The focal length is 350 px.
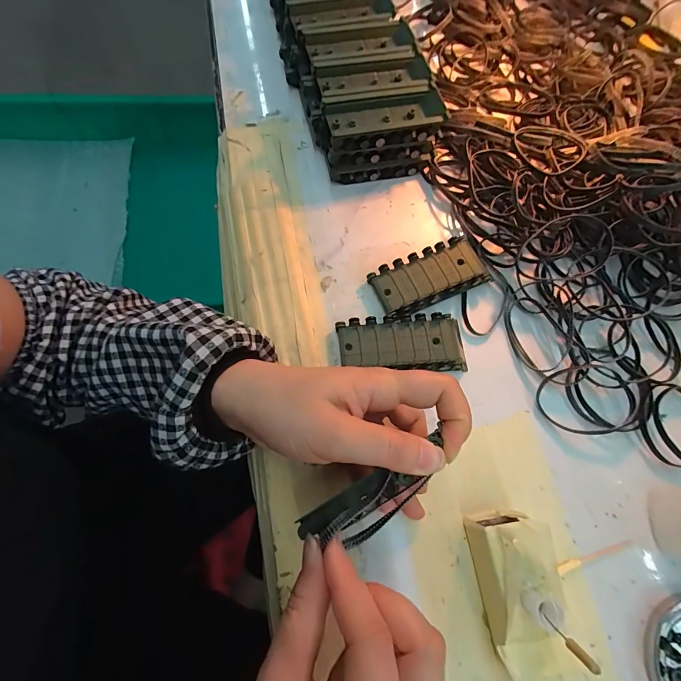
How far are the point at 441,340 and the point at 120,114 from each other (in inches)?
24.57

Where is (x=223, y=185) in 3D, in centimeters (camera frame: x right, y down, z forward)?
(-10.7, -14.2, 31.8)

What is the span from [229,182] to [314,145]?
0.293 feet

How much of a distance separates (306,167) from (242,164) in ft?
0.191

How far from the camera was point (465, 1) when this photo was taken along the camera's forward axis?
14.81 inches

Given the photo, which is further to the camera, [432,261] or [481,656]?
[432,261]

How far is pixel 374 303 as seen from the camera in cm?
28.1

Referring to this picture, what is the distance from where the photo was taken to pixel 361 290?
0.285 meters

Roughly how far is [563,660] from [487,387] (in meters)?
0.156

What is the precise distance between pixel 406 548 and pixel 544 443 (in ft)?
0.410

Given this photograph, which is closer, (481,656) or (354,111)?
(481,656)

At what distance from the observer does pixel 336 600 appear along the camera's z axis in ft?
0.484

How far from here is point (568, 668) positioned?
0.591 ft

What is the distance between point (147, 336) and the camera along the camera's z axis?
0.203 meters

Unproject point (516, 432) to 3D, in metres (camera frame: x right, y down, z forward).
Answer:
(0.129, 0.068, 0.255)

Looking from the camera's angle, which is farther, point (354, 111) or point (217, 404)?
point (354, 111)

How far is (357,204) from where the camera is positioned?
1.034 ft

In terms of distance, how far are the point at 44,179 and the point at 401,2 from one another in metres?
0.587

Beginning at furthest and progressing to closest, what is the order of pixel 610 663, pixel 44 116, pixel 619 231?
1. pixel 44 116
2. pixel 619 231
3. pixel 610 663

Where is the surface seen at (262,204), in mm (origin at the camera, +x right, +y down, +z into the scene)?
(-67, -117, 299)

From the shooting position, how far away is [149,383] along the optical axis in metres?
0.220

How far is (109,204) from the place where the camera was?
55.6 centimetres

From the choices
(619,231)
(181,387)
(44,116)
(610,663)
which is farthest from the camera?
(44,116)
